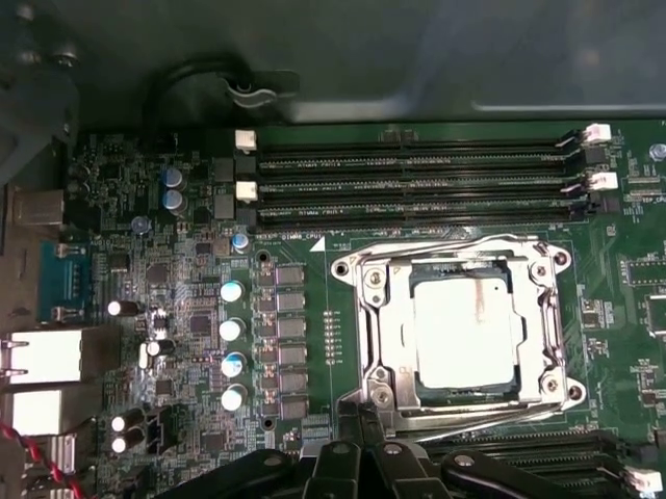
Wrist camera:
I'd like the distance from the camera to the cpu cover located at (389, 322). Answer in cm. Reply in plain English.
Answer:
It's roughly 16.4 centimeters from the lens.
Can you tell how far the spot at (118, 192) is from the camera? Answer in cm. Reply in plain English.
Answer:
Close to 17.1 centimeters.
How far does the spot at (507, 466) lie from the point of view of this shot? Answer in cm. Reply in plain English.
Answer:
Estimated at 10.3 centimeters.
Please report the distance between the lens and the spot at (232, 180). Answer in cm. Reply in plain English.
Answer:
Approximately 16.8 centimeters.
I need to know which of the spot at (257, 29) and the spot at (596, 171) is farther from the camera. Reply in plain English.
Answer:
The more distant is the spot at (596, 171).
i need the depth for the spot at (86, 203)
Answer in cm. Reply in plain English.
Answer:
That's 16.1 centimeters.
Camera-to-spot at (643, 430) range? Answer in cm. Reply in plain English.
Answer:
Depth: 17.0 centimeters.
